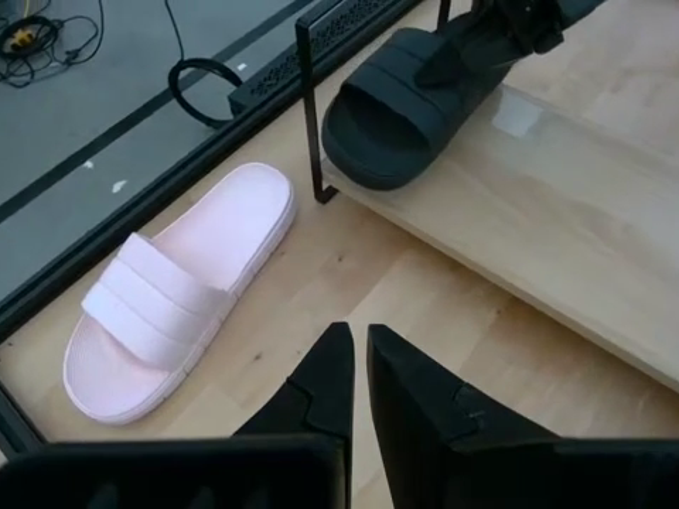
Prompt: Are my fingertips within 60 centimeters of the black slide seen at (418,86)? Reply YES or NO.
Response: YES

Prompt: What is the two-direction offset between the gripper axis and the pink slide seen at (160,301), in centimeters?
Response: left by 12.4 centimeters and down by 8.6 centimeters

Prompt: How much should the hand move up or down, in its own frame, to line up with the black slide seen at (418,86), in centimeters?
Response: up by 6.0 centimeters

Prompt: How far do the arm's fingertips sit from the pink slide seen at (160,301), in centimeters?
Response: approx. 25.3 centimeters

